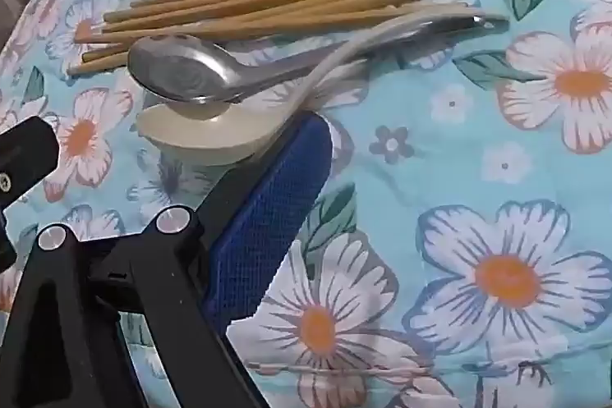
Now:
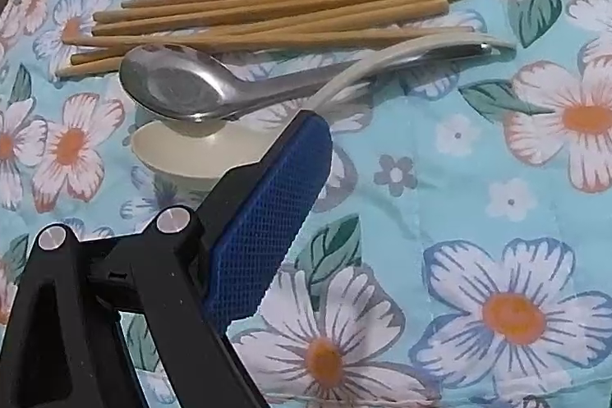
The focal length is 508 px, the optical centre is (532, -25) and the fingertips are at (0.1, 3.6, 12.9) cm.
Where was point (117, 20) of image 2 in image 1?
[126, 18]
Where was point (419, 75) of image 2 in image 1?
[415, 50]
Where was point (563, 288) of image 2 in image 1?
[558, 249]
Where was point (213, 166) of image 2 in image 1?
[218, 143]
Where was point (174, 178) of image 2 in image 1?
[181, 153]
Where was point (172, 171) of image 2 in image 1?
[179, 145]
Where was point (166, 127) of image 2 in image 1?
[171, 110]
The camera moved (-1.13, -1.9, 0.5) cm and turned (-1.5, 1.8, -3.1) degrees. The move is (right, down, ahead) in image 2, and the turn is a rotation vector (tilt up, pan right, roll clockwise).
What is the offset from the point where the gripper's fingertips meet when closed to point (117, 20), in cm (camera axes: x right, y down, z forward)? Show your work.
Match in image 1: (126, 18)
Lens distortion: too large to triangulate
Estimated depth ≈ 21.7 cm
Right of the camera ≈ -23.8 cm
Down from the camera ≈ 2.6 cm
From the fingertips = (right, down, depth) − fingertips = (-23.8, 2.6, 21.7) − (0.1, 3.6, 12.9) = (-23.9, -1.0, 8.8) cm
Would the fingertips close on that exact spot? no
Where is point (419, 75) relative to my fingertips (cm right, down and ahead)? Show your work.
Match in image 1: (415, 50)
Lens distortion: small
With the camera's turn undone = (415, 50) rotated by (1.5, -1.8, 3.1) degrees = (395, 30)
Parallax in y = 30 − 75 = -45 px
Pixels from centre = 30 − (-25) = 55 px
Depth = (focal length × move down − pixels from centre × move ahead) ÷ parallax = (508 × (-1.9) − 55 × 0.5) ÷ (-45) = (-965.2 − 27.5) ÷ (-45) = -992.7 ÷ (-45) = 22.1 cm
Right of the camera ≈ -5.0 cm
Down from the camera ≈ 4.5 cm
From the fingertips = (right, down, depth) − fingertips = (-5.0, 4.5, 22.1) − (0.1, 3.6, 12.9) = (-5.1, 0.9, 9.2) cm
Would the fingertips close on that exact spot? no
